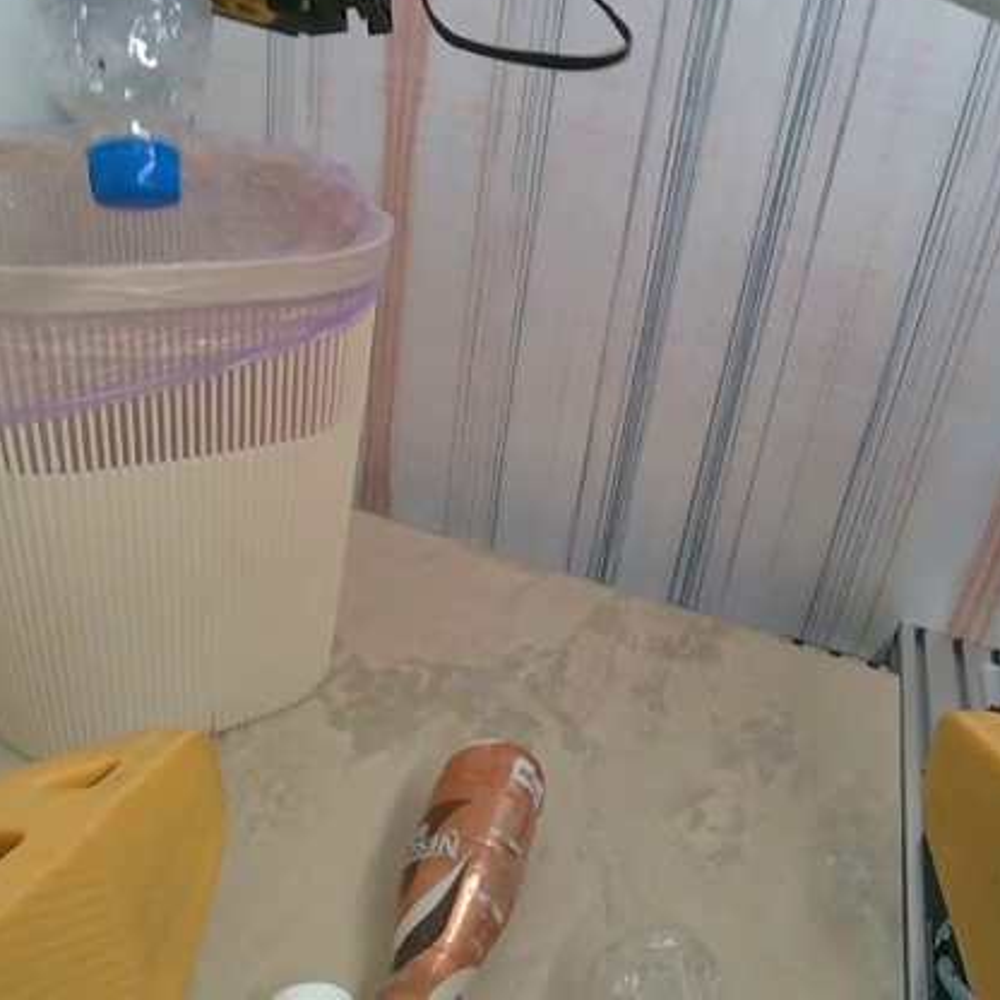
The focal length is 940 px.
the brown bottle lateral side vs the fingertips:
left
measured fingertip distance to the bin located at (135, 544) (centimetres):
42.5
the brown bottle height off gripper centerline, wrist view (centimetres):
31.1 down
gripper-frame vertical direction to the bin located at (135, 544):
down
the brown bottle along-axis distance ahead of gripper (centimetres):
23.7
